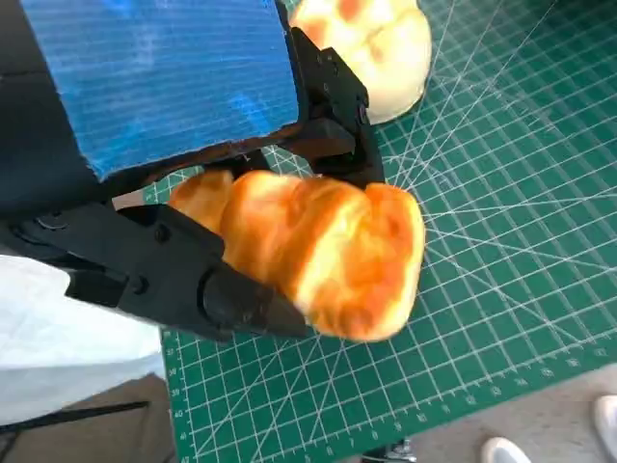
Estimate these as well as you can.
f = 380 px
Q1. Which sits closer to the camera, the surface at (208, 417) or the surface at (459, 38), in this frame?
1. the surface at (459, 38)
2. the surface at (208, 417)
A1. 2. the surface at (208, 417)

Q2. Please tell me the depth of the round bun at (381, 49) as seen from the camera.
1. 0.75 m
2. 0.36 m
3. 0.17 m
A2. 3. 0.17 m

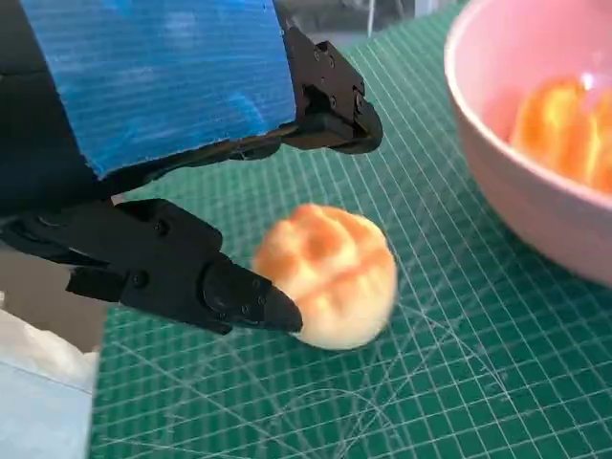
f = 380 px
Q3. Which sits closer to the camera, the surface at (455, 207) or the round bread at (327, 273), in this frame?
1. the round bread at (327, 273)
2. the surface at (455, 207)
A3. 1. the round bread at (327, 273)

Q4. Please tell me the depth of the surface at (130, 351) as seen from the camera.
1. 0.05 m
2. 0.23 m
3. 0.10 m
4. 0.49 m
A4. 2. 0.23 m

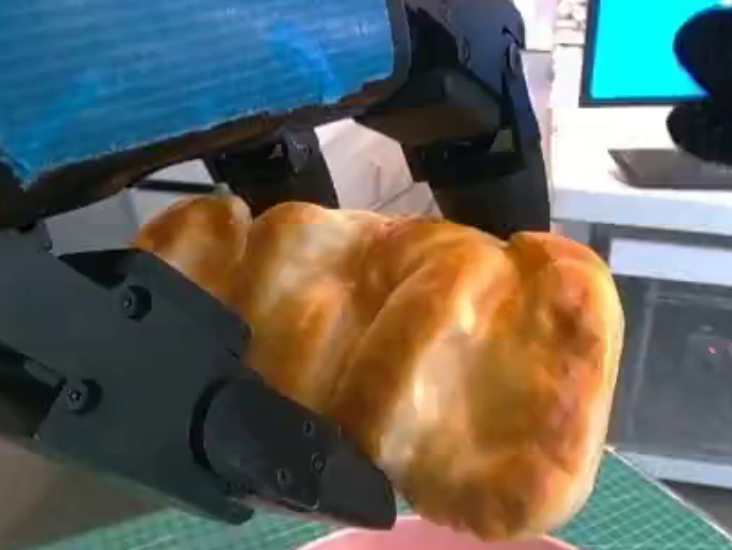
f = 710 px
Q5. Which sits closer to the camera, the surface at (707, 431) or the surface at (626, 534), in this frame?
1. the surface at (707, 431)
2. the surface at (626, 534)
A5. 2. the surface at (626, 534)

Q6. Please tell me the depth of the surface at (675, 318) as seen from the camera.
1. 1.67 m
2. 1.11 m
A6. 2. 1.11 m

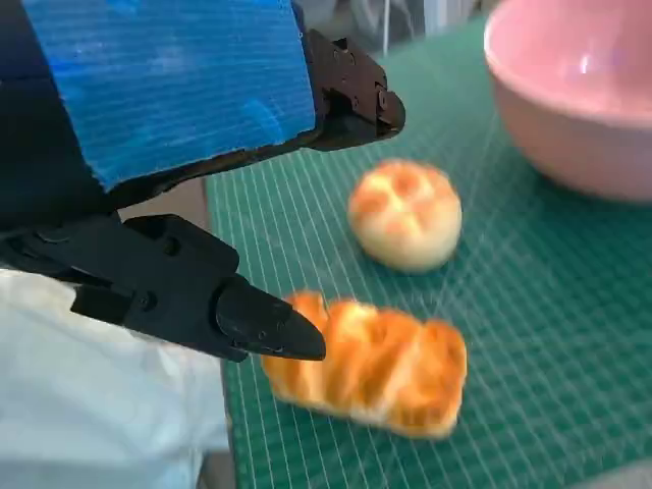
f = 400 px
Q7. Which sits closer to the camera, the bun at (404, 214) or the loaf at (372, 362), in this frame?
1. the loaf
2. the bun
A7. 1. the loaf

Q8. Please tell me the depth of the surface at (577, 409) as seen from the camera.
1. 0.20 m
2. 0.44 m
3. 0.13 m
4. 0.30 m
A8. 1. 0.20 m

